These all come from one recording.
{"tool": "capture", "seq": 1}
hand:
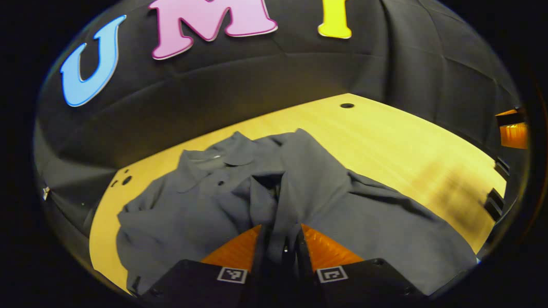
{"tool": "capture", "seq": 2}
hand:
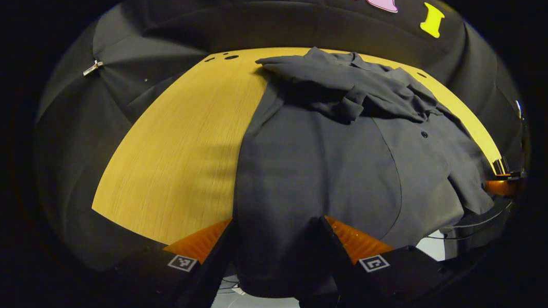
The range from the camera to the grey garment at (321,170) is 18.0 cm.
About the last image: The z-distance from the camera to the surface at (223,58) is 52.2 cm.
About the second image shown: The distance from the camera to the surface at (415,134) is 20.0 cm.
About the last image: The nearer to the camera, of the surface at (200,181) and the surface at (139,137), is the surface at (200,181).
